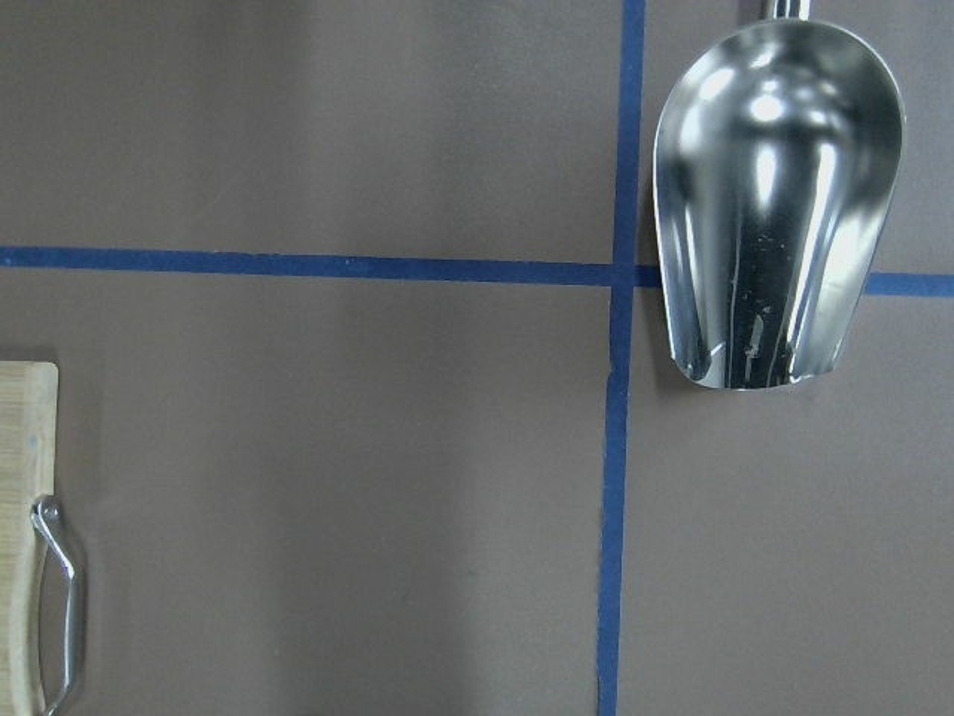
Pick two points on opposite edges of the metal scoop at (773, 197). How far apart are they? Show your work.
True span ≈ 9.5 cm
Opposite edges: (654, 168), (881, 225)
Apparent span = √((881 − 654)² + (225 − 168)²) = 234 px
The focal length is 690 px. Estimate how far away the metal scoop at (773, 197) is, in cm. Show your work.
Depth = focal length × true span / apparent span = 690 × 9.5 / 234 = 28.0 cm
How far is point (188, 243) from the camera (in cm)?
32.2
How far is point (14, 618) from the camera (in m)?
0.31
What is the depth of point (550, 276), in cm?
31.5
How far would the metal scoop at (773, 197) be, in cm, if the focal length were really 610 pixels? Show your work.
Depth = focal length × true span / apparent span = 610 × 9.5 / 234 = 24.8 cm
